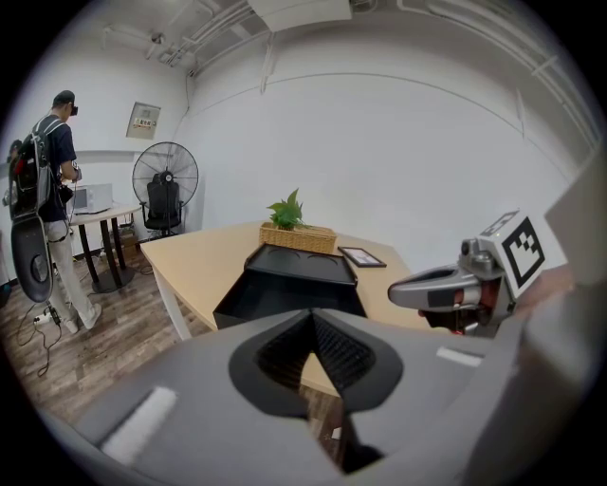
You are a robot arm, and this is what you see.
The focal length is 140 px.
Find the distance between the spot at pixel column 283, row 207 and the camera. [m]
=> It's about 0.546 metres away.
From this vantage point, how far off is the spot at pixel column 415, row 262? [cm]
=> I'd estimate 92.4 centimetres.
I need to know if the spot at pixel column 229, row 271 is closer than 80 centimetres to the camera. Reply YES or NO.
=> YES.
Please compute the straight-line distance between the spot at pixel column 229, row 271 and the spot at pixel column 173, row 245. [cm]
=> Estimated: 30.2 centimetres.
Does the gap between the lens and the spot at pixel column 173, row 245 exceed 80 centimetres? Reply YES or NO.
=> NO.
